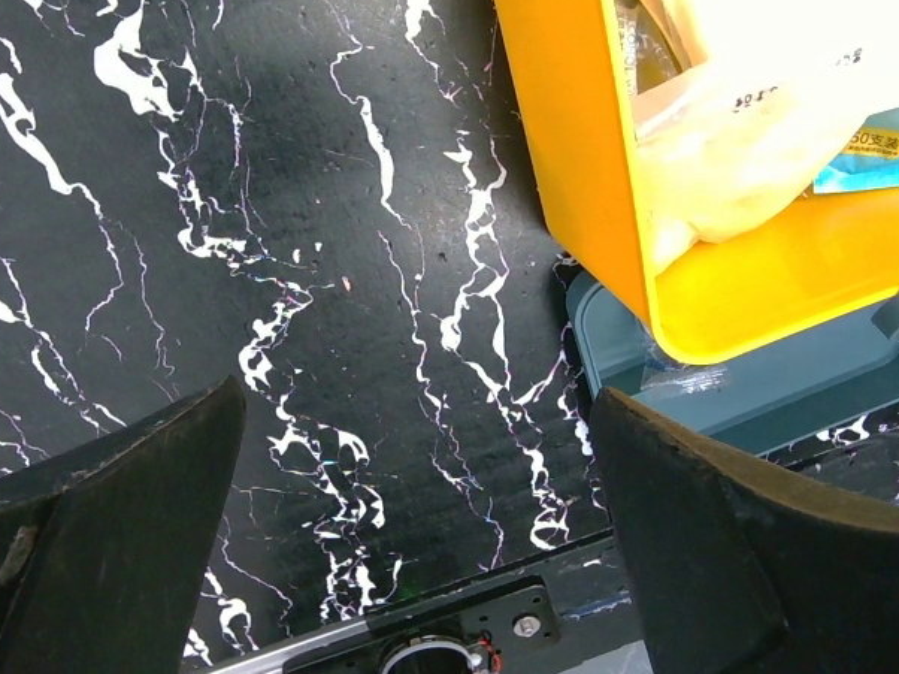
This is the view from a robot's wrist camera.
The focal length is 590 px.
Quick one: is the teal tray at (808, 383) leftward of the tool tip? Yes or no? no
would 5cm of forward travel leave the gripper short of the teal tray
Yes or no? yes
